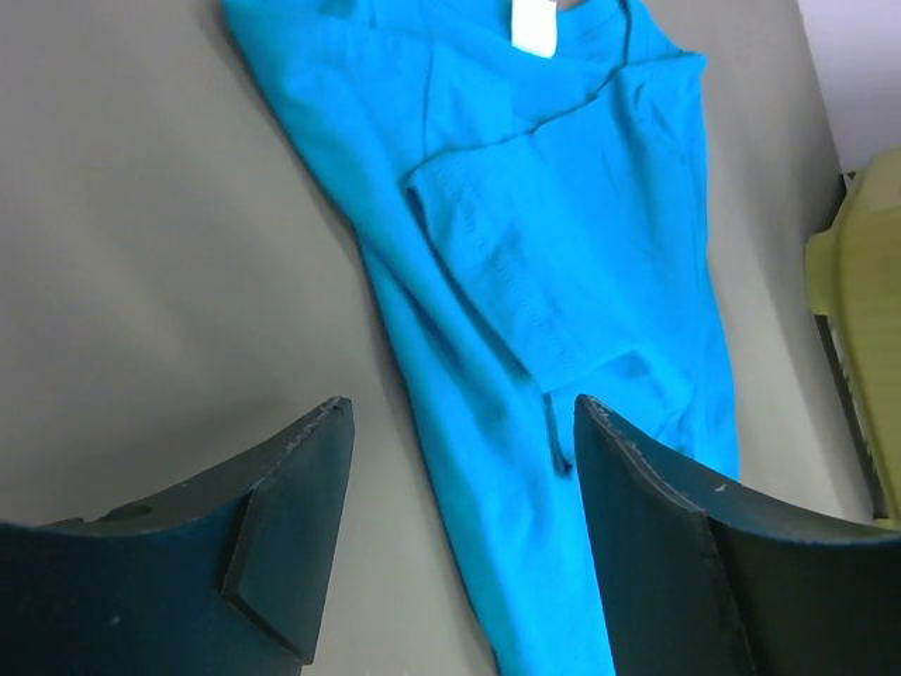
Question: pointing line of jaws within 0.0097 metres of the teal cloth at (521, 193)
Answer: No

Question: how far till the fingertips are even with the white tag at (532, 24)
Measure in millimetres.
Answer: 161 millimetres

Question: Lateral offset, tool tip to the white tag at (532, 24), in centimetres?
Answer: 2.8 centimetres right

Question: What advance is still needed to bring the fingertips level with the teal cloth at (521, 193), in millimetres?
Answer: 89 millimetres

